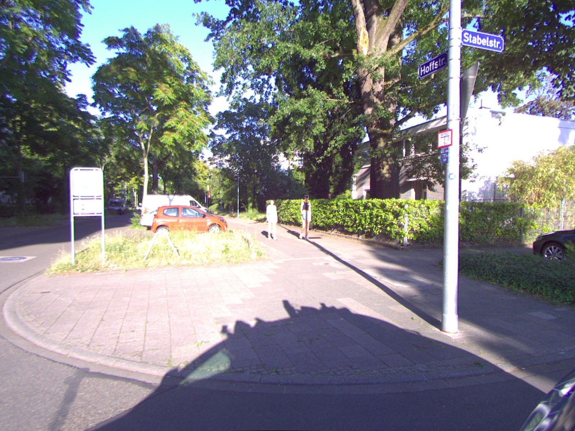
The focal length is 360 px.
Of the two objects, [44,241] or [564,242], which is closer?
[564,242]

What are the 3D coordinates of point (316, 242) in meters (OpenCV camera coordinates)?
(1.04, 0.94, 12.71)

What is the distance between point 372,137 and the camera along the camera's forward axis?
49.3 ft

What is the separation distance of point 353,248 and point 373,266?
9.67 feet

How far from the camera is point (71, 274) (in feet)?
26.0

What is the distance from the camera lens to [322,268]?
8192mm

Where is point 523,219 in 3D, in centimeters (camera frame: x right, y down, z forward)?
(845, 12, 1303)

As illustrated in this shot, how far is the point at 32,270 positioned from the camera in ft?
27.3

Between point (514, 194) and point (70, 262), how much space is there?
1607 centimetres

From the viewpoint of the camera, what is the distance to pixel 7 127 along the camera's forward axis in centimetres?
2797

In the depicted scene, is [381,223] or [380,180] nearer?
[381,223]

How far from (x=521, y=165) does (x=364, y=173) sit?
1370 centimetres

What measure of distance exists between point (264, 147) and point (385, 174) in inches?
931

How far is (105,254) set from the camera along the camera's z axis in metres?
9.24

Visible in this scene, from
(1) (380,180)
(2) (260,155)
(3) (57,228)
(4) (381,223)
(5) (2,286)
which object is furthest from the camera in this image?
(2) (260,155)

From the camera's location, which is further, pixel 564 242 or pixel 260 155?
pixel 260 155

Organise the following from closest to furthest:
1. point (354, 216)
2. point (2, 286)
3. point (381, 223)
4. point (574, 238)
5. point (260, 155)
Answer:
point (2, 286)
point (574, 238)
point (381, 223)
point (354, 216)
point (260, 155)

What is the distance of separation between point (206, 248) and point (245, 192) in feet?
114

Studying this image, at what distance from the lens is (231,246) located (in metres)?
11.0

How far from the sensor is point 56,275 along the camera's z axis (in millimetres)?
7712

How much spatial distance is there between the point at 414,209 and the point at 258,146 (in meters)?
27.4

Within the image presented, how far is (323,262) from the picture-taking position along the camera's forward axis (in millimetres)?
8945

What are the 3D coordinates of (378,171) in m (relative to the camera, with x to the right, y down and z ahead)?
(3.89, -1.83, 15.31)
